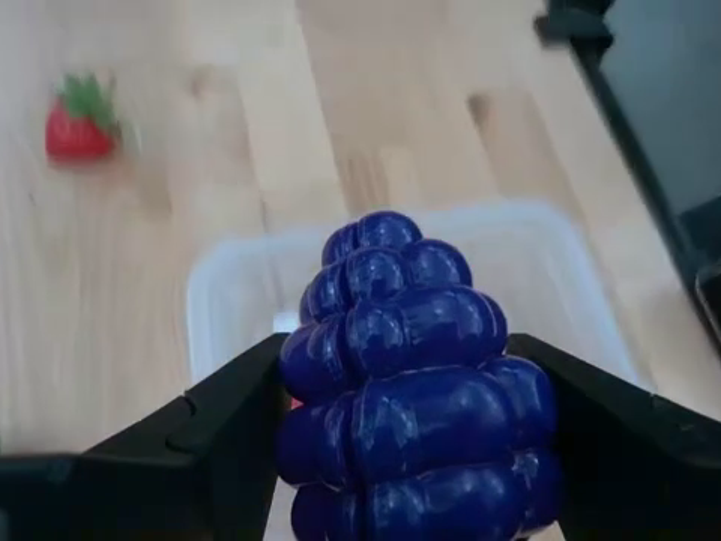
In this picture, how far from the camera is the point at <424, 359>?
7.9 cm.
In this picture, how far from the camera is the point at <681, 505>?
5.6 cm.
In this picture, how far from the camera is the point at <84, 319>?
23.0 cm.
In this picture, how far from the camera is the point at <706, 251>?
28.8 cm.
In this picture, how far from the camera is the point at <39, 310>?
22.9 cm.
